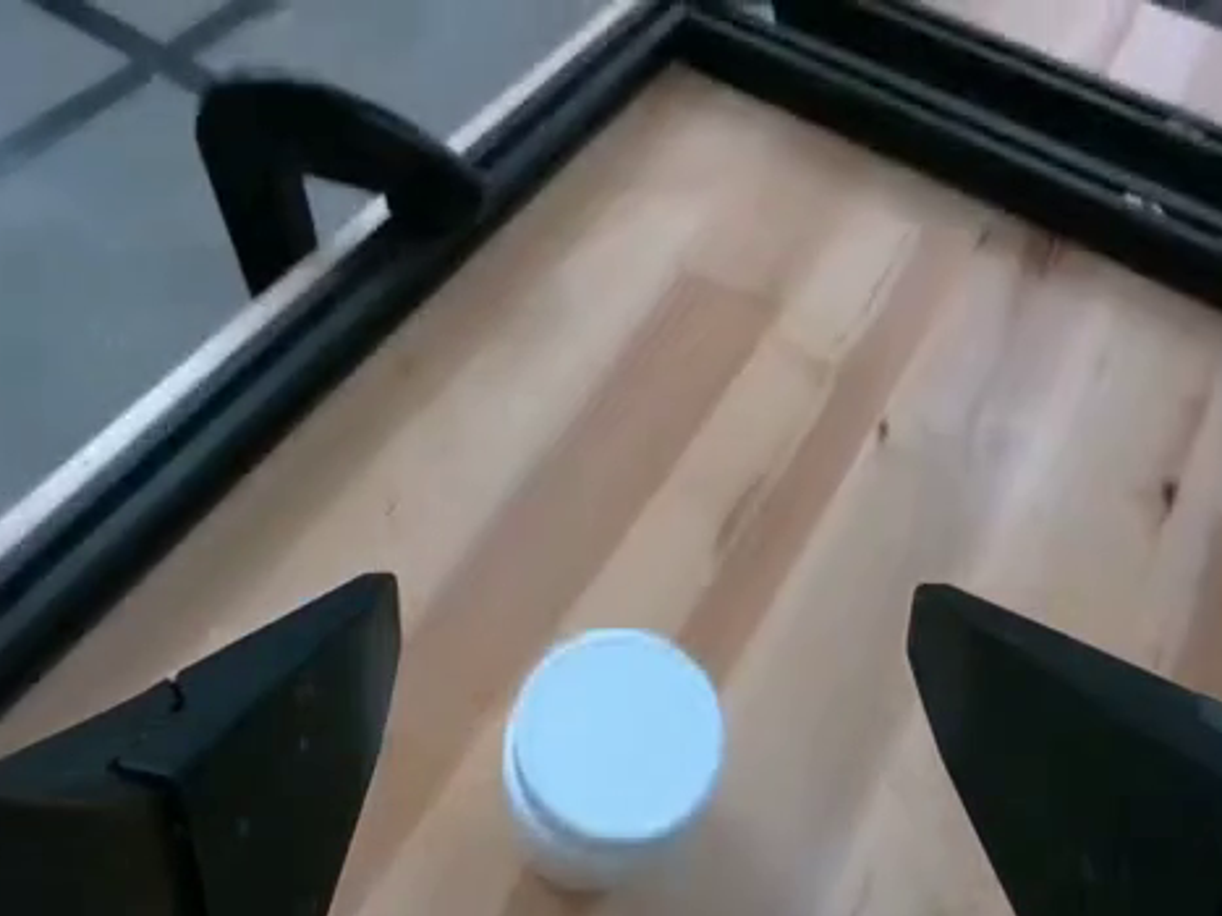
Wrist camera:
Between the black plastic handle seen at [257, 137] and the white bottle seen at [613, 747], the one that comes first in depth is the white bottle.
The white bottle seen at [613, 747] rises 0.071 m from the tabletop.
